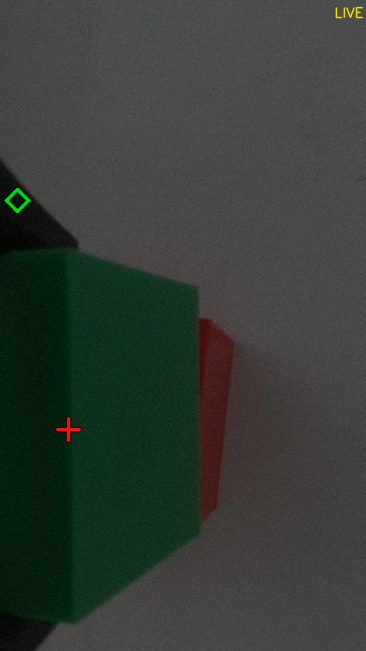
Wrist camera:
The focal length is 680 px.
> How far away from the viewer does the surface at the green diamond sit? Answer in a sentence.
It's about 3.8 inches away.
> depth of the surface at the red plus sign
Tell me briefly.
Approximately 3.7 inches.
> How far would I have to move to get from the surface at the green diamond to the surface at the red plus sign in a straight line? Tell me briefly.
About 1.3 inches apart.
